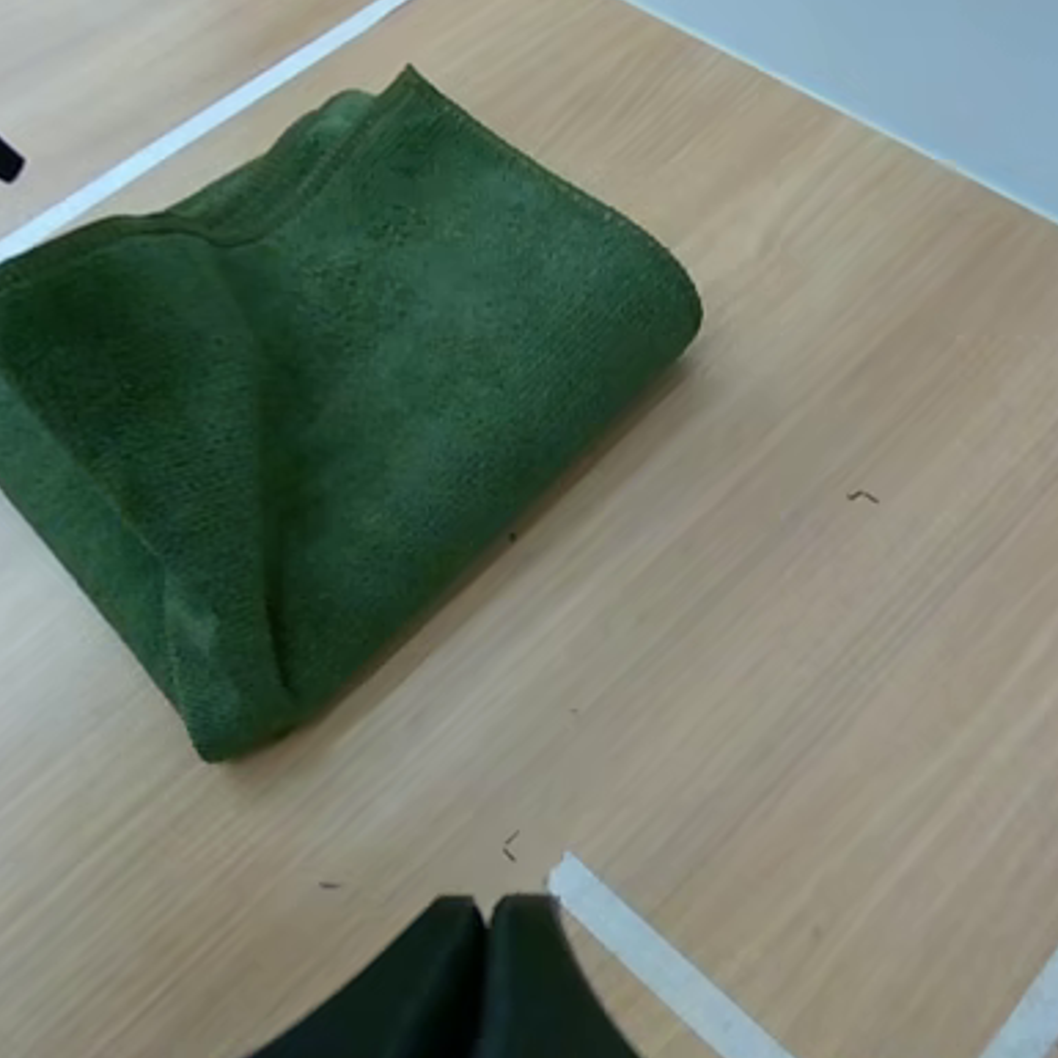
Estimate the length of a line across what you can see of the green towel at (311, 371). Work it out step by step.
Actual size ≈ 19.6 cm
Edges: (64, 559), (561, 182)
Size in pixels = sqrt((561 - 64)^2 + (559 - 182)^2) = 624 px
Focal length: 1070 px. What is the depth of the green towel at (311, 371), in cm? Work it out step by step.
Depth = focal length * actual size / size in pixels = 1070 * 19.6 / 624 = 33.6 cm
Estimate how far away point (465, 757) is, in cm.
30.4
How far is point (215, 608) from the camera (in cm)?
27.6
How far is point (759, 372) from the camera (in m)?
0.365
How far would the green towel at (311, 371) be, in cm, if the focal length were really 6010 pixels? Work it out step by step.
Depth = focal length * actual size / size in pixels = 6010 * 19.6 / 624 = 188.8 cm
